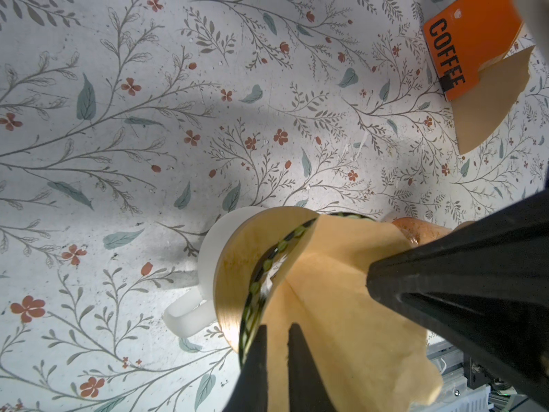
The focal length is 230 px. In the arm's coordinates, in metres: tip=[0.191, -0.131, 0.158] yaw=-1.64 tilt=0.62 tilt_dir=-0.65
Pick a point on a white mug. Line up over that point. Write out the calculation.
White mug: at (189, 316)
Going straight down, the gripper lands at: (270, 333)
Gap right in the image ≈ -0.030 m
Gap up in the image ≈ -0.018 m, ignoring height (the point only appears above the landing spot because of the viewpoint)
Image right, in the arm's axes = (cos(yaw), sin(yaw)) = (cos(-1.64), sin(-1.64)) = (-0.069, -0.998)
Image up, in the arm's axes = (-sin(yaw), cos(yaw)) = (0.998, -0.069)
Move = gap right · image right + gap up · image up = -0.030 · (-0.069, -0.998) + (-0.018) · (0.998, -0.069) = (-0.016, 0.031) m
Goal = tip + move = (0.191, -0.131) + (-0.016, 0.031) = (0.175, -0.100) m
Distance to move = √((-0.016)² + 0.031²) = 0.035 m
Lined up to begin with (within 0.02 m)? 0.035 ≥ 0.02, so no
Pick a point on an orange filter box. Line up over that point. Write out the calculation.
Orange filter box: at (470, 35)
Going straight down, the gripper lands at: (270, 333)
Gap right in the image ≈ 0.313 m
Gap up in the image ≈ 0.269 m
Image right, in the arm's axes = (cos(yaw), sin(yaw)) = (cos(-1.64), sin(-1.64)) = (-0.069, -0.998)
Image up, in the arm's axes = (-sin(yaw), cos(yaw)) = (0.998, -0.069)
Move = gap right · image right + gap up · image up = 0.313 · (-0.069, -0.998) + 0.269 · (0.998, -0.069) = (0.247, -0.331) m
Goal = tip + move = (0.191, -0.131) + (0.247, -0.331) = (0.438, -0.462) m
Distance to move = √(0.247² + (-0.331)²) = 0.413 m
Lined up to begin with (within 0.02 m)? 0.413 ≥ 0.02, so no
